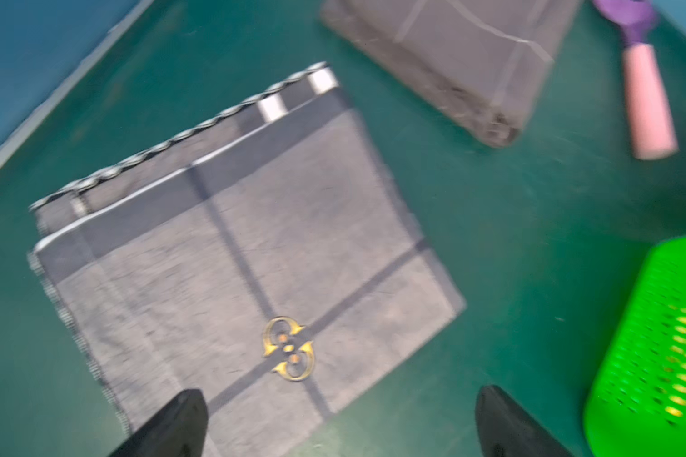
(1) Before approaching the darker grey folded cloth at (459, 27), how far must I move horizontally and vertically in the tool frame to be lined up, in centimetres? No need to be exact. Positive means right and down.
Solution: [9, -10]
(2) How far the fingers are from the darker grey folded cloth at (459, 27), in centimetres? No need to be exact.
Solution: 25
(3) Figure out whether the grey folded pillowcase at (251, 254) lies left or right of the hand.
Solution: left
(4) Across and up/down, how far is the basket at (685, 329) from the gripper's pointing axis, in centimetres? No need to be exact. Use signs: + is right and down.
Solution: [23, 8]
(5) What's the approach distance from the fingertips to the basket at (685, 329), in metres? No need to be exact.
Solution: 0.09
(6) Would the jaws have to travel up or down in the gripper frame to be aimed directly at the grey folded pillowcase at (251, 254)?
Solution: down
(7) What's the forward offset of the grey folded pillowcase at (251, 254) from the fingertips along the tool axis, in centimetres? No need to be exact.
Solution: 11
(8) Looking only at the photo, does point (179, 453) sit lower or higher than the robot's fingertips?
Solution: lower
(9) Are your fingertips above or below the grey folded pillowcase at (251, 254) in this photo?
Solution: below
